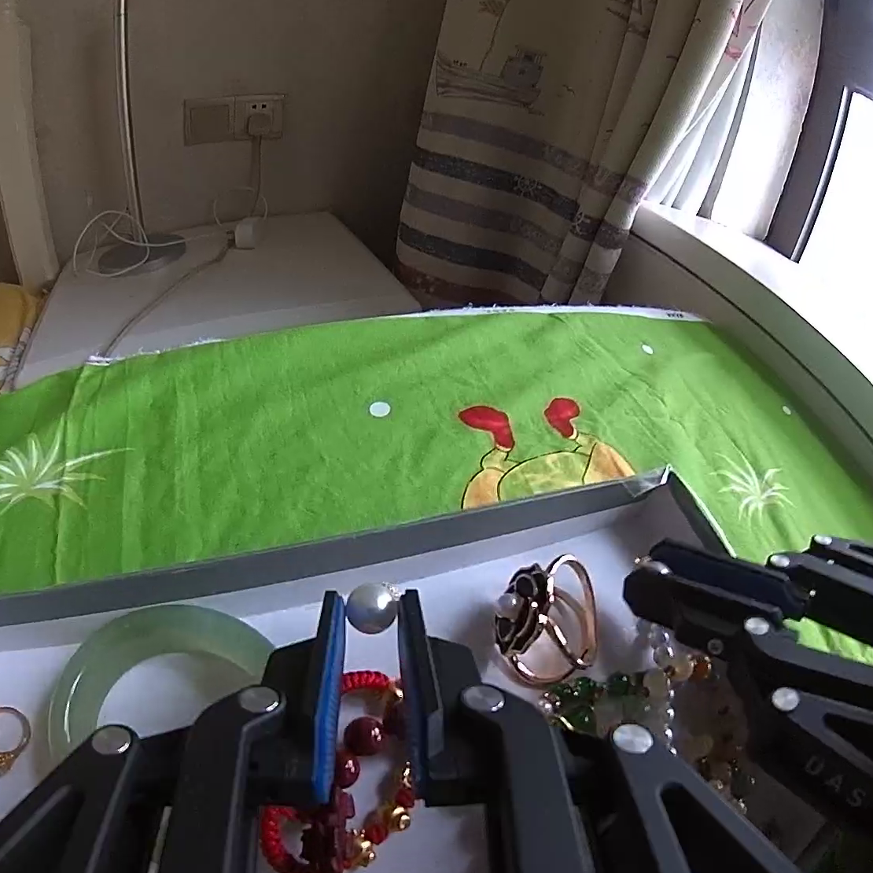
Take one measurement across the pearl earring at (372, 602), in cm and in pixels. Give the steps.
Real size: about 1.3 cm
Opposite edges: (372, 583), (372, 635)
Size in pixels = 635 - 583 = 52 px
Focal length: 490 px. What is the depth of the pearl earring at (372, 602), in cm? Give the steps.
Distance = focal length * real size / size in pixels = 490 * 1.3 / 52 = 12.2 cm
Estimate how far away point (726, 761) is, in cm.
11.3
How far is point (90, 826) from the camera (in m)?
0.046
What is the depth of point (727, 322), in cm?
36.2
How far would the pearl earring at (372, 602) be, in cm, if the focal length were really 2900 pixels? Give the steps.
Distance = focal length * real size / size in pixels = 2900 * 1.3 / 52 = 72.5 cm
